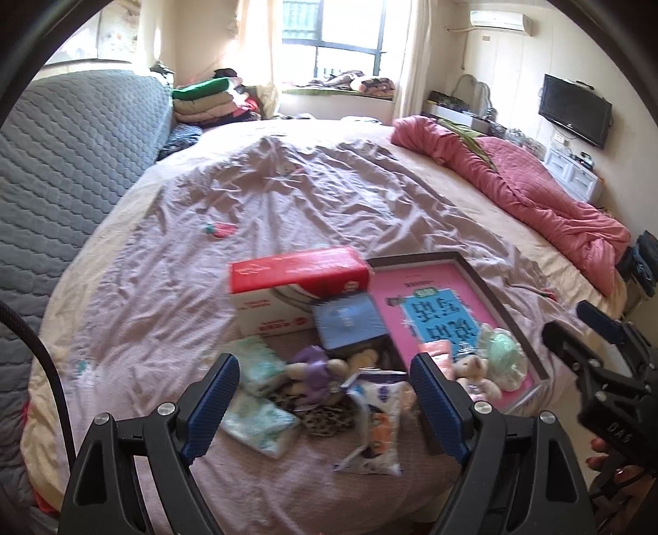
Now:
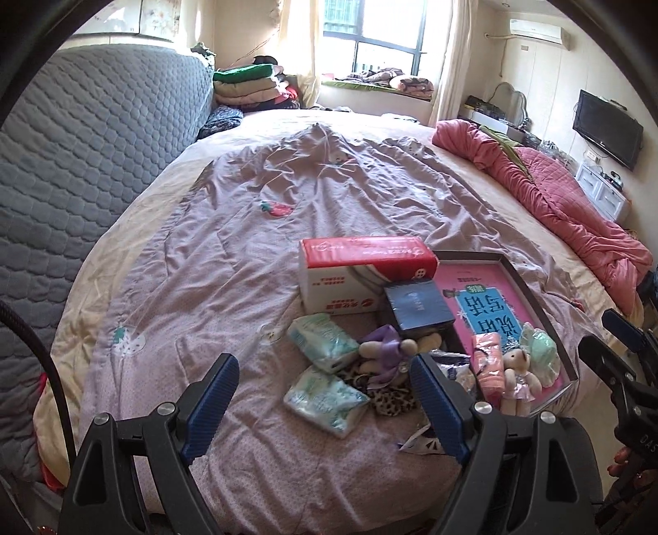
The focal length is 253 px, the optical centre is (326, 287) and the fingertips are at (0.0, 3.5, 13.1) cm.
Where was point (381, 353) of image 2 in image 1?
[307, 375]
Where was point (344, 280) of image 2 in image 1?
[269, 302]
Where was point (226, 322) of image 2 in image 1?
[169, 350]
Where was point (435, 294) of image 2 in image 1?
[368, 307]
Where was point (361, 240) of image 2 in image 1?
[291, 257]
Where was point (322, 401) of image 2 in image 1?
[252, 424]
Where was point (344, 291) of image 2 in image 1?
[274, 312]
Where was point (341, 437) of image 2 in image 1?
[275, 459]
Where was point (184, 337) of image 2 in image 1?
[133, 367]
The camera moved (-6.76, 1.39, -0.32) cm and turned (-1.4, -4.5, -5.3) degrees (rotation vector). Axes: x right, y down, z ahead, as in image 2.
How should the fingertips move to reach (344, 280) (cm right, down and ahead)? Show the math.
Same point in image 1: (269, 302)
Lens distortion: small
Corrected for the turn = (269, 302) rotated by (1.4, 4.5, 5.3) degrees = (289, 291)
Disparity in x = 289 − 344 = -55 px
Pixels from centre = 289 − 326 = -37 px
Depth = (focal length × move right − pixels from centre × move ahead) ÷ disparity = (253 × (-6.76) − (-37) × (-0.32)) ÷ (-55) = (-1710.28 − 11.84) ÷ (-55) = -1722.12 ÷ (-55) = 31.3 cm
Right of the camera = (x − centre x) × depth ÷ focal length = (344 − 326) × 31.3 ÷ 253 = 2.2 cm
Down from the camera = (y − centre y) × depth ÷ focal length = (280 − 287) × 31.3 ÷ 253 = -0.9 cm
From the fingertips = (right, down, depth) − fingertips = (2.2, -0.9, 31.3) − (0.0, 3.5, 13.1) = (2.2, -4.4, 18.2) cm
If I closed now, would that point be between the fingertips? no
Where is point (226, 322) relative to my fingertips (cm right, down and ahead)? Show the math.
Same point in image 1: (169, 350)
Lens distortion: too large to triangulate
Depth by eye ≈ 31.6 cm
Right of the camera ≈ -13.3 cm
Down from the camera ≈ 4.6 cm
From the fingertips = (right, down, depth) − fingertips = (-13.3, 4.6, 31.6) − (0.0, 3.5, 13.1) = (-13.3, 1.1, 18.5) cm
If I closed now, would that point be between the fingertips? no
